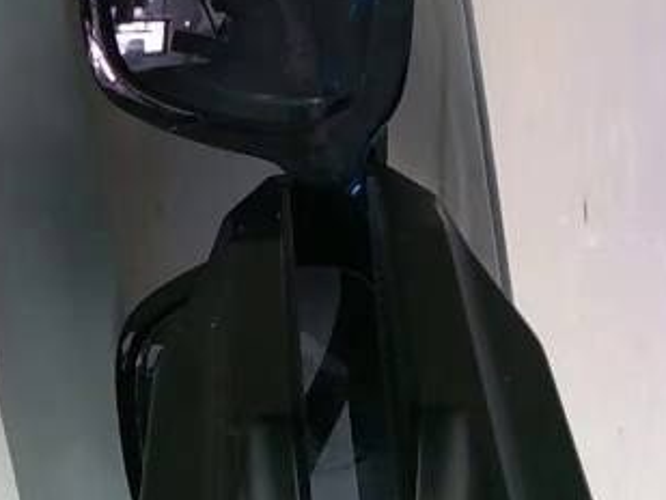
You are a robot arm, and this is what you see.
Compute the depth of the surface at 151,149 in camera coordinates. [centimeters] That's 17.4 centimeters.
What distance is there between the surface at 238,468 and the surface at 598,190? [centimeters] About 18.8 centimeters apart.
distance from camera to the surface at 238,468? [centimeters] 8.2 centimeters.
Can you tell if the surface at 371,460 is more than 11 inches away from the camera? no
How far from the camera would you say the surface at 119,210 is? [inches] 6.8 inches, roughly.
